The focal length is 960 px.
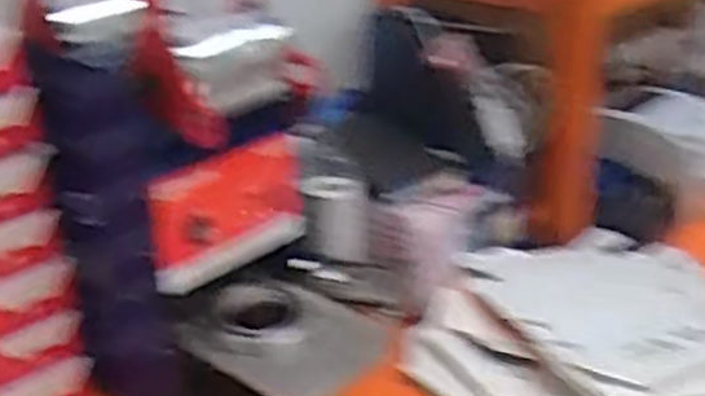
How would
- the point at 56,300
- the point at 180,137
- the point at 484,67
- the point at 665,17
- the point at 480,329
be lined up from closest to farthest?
1. the point at 180,137
2. the point at 56,300
3. the point at 480,329
4. the point at 484,67
5. the point at 665,17

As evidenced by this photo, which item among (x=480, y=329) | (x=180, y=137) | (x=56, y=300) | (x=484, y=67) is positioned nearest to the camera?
(x=180, y=137)

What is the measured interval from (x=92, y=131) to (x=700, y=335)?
2.586 feet

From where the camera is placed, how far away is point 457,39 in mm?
1426

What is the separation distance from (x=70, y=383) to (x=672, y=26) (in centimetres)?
166.1

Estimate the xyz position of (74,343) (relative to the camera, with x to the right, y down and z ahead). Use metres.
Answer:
(-0.334, 0.175, 1.142)

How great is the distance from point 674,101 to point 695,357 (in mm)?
691

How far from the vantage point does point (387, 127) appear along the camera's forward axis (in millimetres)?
1537

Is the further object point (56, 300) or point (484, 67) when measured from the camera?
point (484, 67)

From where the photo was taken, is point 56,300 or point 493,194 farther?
point 493,194

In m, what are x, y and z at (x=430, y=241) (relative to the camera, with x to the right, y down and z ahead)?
(0.104, 0.058, 1.301)

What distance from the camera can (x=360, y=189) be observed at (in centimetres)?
131.2

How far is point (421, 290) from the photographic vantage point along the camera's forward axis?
1.314 metres

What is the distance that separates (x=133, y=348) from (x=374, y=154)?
0.470 m

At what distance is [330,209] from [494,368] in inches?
12.02

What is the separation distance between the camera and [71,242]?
3.635ft

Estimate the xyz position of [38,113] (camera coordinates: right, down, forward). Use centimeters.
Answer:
(-34.6, -9.3, 105.2)

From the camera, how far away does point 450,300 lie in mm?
1321

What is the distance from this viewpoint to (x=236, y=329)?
1049 millimetres

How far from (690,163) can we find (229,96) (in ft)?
3.036

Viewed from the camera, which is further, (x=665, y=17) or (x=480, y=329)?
(x=665, y=17)

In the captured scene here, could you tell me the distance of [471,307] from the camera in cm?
130.8

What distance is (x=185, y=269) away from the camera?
1001 mm
